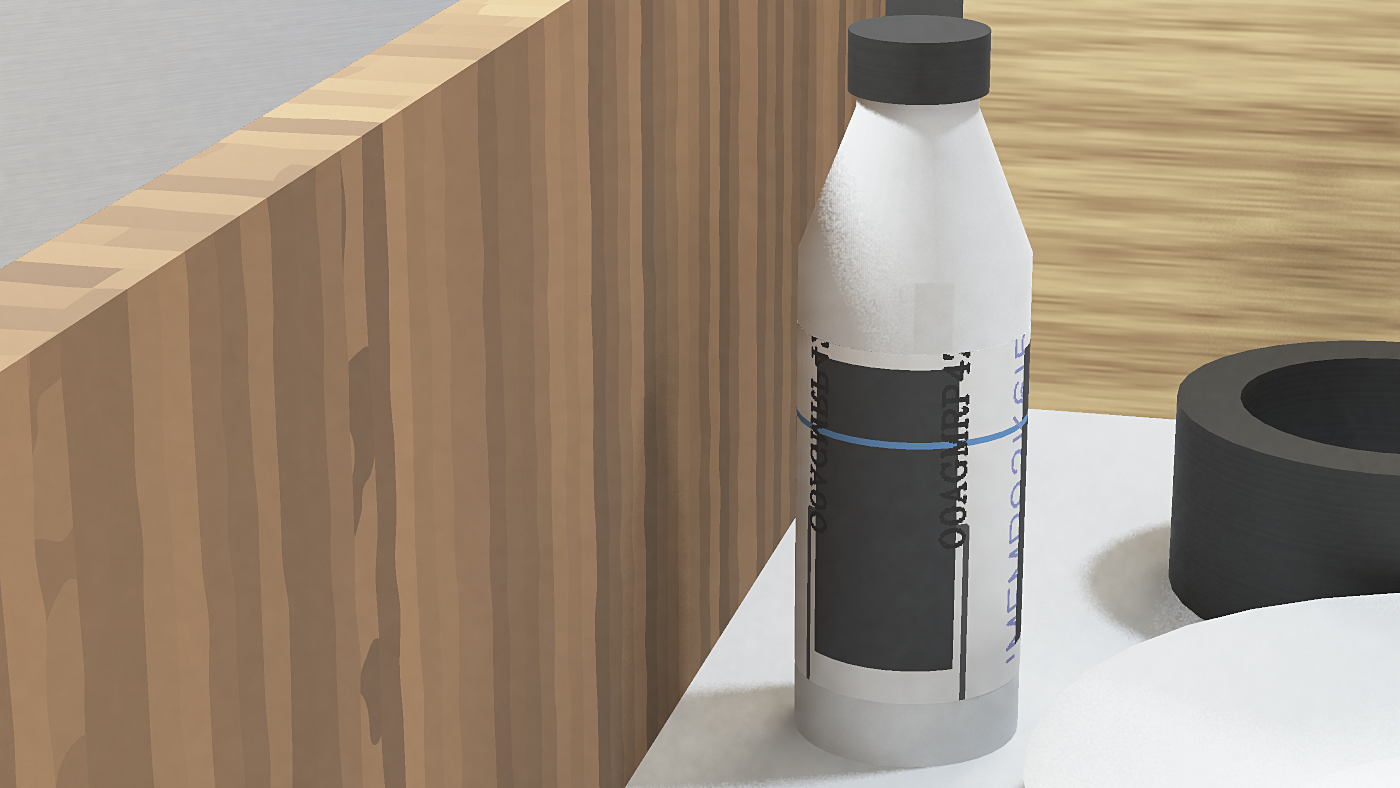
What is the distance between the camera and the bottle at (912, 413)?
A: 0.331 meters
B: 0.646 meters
B

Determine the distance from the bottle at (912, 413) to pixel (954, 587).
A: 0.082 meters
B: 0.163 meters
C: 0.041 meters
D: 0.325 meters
C

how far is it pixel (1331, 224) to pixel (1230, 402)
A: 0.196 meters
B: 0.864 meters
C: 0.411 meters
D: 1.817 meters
C

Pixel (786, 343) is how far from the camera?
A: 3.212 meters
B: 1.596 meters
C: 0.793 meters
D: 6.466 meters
C

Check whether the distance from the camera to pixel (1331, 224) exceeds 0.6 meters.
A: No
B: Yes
B

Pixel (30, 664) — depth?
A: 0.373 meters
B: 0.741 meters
A

